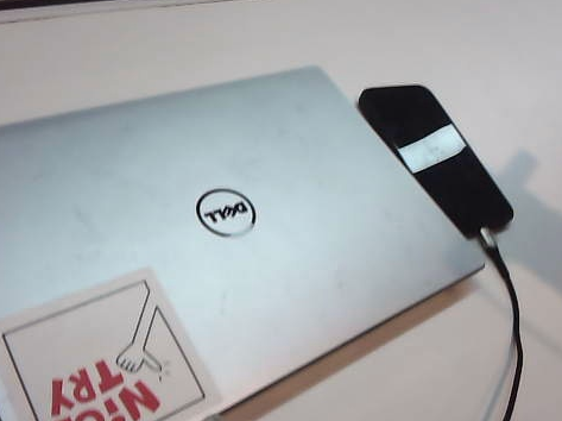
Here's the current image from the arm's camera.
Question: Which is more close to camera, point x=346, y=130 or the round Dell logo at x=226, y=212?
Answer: The round Dell logo at x=226, y=212

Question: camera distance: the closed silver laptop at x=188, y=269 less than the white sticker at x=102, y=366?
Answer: No

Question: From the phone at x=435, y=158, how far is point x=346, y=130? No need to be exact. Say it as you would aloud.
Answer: Nine centimetres

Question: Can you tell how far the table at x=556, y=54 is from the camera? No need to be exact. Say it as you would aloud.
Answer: Sixty-eight centimetres

